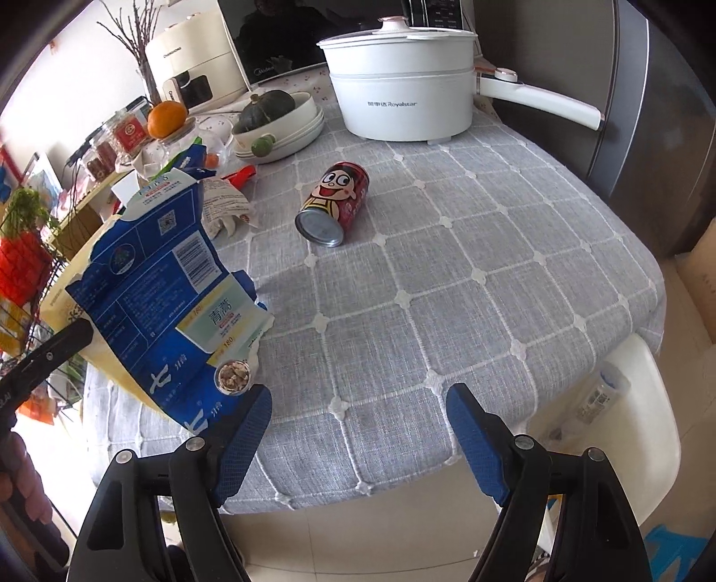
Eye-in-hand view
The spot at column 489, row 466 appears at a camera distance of 2.7 in.
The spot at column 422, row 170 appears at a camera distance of 12.2 in.
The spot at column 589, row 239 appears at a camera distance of 8.5 in.
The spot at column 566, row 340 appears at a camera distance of 7.0 in.
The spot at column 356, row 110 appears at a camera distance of 12.4 in.
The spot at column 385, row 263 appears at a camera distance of 9.8 in.
